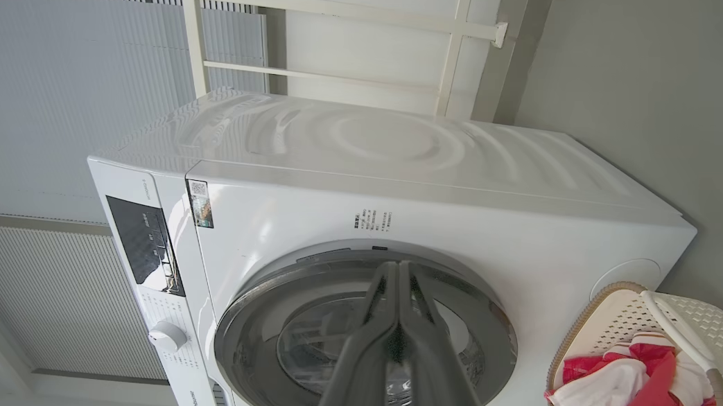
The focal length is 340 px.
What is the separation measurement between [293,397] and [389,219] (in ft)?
1.361

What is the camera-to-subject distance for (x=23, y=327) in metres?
1.923

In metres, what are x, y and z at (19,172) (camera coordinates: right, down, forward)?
(-1.509, -0.133, 1.560)

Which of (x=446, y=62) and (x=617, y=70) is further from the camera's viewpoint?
(x=446, y=62)

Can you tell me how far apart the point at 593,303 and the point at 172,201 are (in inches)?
24.09

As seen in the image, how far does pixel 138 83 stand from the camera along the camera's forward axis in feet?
4.587

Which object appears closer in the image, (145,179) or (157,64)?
(145,179)

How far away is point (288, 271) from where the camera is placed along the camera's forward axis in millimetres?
444

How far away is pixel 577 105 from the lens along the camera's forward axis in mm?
828

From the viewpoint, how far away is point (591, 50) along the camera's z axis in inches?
31.52

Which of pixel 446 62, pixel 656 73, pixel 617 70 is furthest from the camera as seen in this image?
pixel 446 62

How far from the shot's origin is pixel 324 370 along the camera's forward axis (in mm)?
625

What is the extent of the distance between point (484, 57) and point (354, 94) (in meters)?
0.518

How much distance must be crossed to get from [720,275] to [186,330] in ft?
2.683

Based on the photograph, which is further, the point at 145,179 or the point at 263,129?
the point at 263,129

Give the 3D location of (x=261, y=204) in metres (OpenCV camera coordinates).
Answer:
(-0.130, 0.004, 0.453)

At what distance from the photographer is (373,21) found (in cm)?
130.9

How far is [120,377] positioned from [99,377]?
0.199 metres

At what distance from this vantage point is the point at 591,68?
0.789 meters

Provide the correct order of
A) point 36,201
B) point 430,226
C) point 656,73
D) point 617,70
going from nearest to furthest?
point 430,226 → point 656,73 → point 617,70 → point 36,201

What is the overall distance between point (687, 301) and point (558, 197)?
207 millimetres

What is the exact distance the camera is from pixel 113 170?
45.4 cm

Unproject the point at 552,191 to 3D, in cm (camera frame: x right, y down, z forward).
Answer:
(29.1, -1.8, 50.3)
